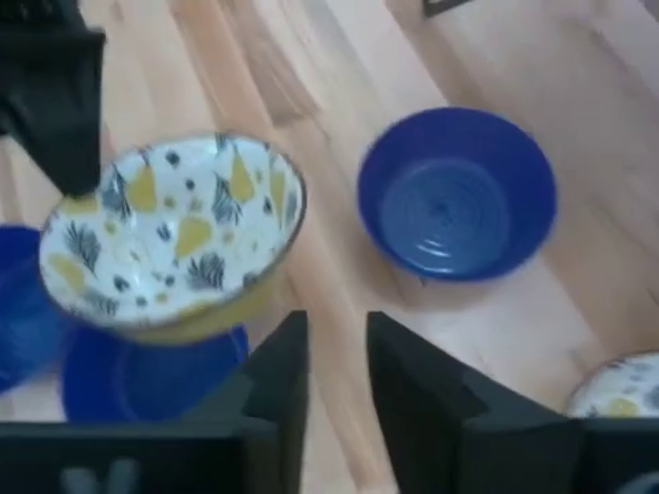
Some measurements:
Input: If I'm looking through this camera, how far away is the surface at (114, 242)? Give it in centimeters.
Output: 21.2 cm
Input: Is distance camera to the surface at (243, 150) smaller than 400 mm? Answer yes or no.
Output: Yes
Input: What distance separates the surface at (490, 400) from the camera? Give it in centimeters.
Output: 6.5 cm
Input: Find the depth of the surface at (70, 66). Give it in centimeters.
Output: 20.1 cm
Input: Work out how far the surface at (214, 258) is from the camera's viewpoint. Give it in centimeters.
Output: 21.9 cm
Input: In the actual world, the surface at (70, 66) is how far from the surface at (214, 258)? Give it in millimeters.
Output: 114 mm
